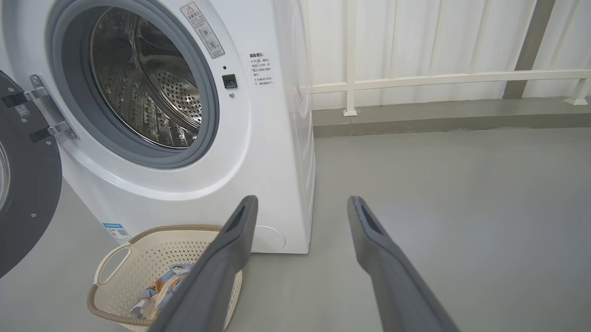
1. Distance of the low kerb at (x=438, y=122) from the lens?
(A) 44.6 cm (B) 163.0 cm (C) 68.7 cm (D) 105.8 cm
(D) 105.8 cm
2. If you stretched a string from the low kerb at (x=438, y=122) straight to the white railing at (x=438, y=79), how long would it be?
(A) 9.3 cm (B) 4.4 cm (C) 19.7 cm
(C) 19.7 cm
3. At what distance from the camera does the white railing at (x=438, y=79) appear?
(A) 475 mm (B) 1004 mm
(B) 1004 mm
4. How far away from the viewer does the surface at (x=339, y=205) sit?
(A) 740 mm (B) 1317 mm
(A) 740 mm
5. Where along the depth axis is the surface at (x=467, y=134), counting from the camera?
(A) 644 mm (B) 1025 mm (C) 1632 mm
(B) 1025 mm
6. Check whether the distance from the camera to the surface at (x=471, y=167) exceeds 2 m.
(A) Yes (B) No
(B) No
